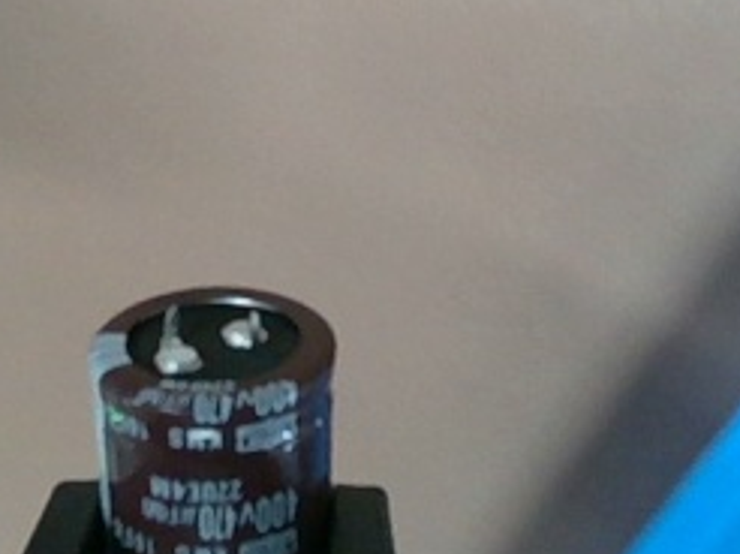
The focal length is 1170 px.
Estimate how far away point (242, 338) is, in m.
0.148
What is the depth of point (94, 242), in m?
0.304
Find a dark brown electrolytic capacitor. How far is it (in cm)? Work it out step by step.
Location: (212, 459)
Edges: (103, 499), (329, 499)
Size in pixels = 329 - 103 = 226 px
Real size ≈ 2.8 cm
Depth = focal length × real size / size in pixels = 1170 × 2.8 / 226 = 14.5 cm
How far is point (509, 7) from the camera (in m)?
0.271
